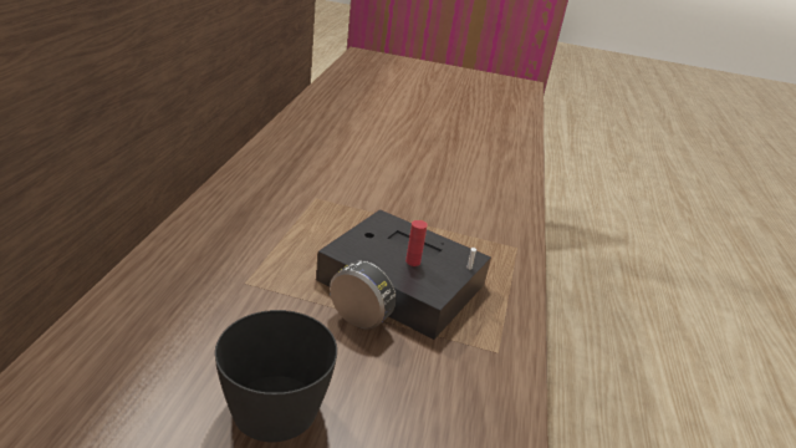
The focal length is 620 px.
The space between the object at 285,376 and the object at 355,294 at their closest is 10.2 cm.
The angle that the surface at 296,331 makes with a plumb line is 8°.
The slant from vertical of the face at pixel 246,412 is 11°.
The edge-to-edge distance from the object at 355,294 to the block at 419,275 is 1.4 cm.
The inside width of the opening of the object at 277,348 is 12.0 cm.
